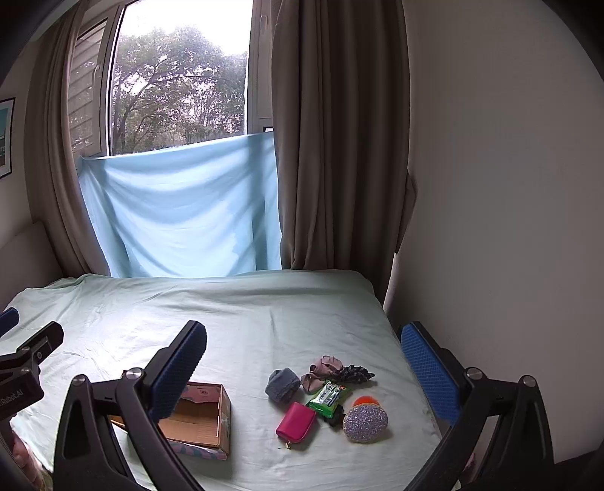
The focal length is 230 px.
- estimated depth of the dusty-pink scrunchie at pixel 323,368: 0.53 m.
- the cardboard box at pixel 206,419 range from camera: 0.39 m.
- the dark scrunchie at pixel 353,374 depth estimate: 0.50 m.
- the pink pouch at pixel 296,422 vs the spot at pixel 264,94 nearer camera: The pink pouch at pixel 296,422.
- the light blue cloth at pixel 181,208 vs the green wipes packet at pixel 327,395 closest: The green wipes packet.
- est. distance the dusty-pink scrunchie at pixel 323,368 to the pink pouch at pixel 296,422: 0.17 m.
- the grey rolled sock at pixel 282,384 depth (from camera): 0.47 m.
